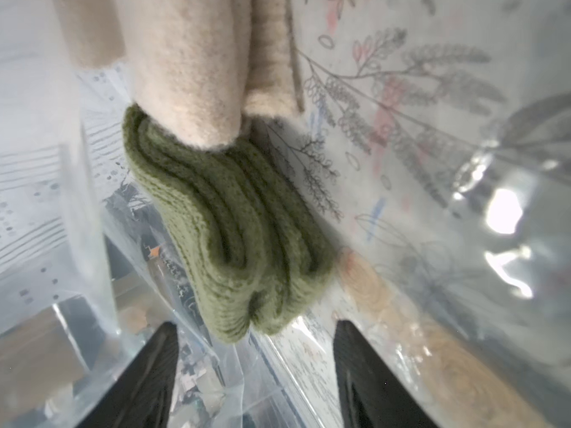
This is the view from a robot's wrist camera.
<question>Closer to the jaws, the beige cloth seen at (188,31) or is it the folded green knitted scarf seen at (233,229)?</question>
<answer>folded green knitted scarf</answer>
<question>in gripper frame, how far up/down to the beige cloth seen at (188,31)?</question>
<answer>8.5 cm up</answer>
